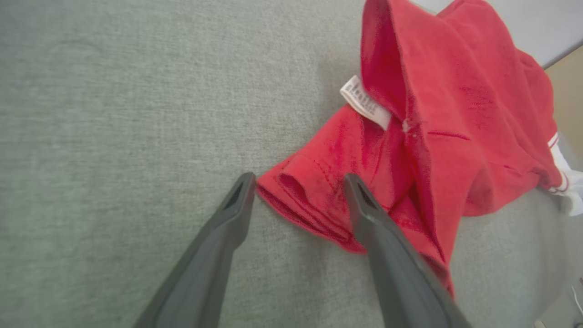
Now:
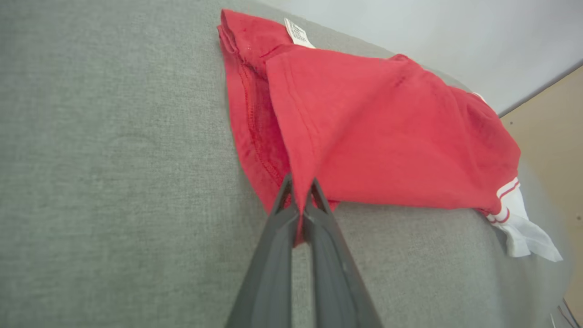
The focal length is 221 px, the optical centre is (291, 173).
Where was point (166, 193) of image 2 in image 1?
[110, 103]
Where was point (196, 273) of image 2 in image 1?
[143, 191]
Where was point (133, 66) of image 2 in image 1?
out of view
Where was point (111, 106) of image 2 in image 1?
[55, 14]
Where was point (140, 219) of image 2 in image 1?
[77, 129]
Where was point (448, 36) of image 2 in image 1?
out of view
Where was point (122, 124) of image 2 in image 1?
[65, 31]
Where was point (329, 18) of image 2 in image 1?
out of view
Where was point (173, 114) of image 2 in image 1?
[126, 24]
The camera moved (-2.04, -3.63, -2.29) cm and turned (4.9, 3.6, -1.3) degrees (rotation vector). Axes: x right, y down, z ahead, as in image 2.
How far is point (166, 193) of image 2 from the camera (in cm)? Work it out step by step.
Match in image 1: (110, 103)
Lens distortion: too large to triangulate
Estimated depth ≈ 11.7 cm
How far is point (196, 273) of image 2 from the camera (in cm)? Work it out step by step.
Match in image 1: (143, 191)
Lens distortion: small
Corrected for the turn = (143, 191) rotated by (-4.9, -3.6, 1.3) degrees = (120, 208)
Shift in x = 120 - 196 = -76 px
Pixels from centre = 120 - 291 = -171 px
Depth = (focal length * move right - pixels from centre * move ahead) / shift = (221 * (-2.04) - (-171) * (-2.29)) / (-76) = (-450.84 - 391.59) / (-76) = -842.43 / (-76) = 11.1 cm
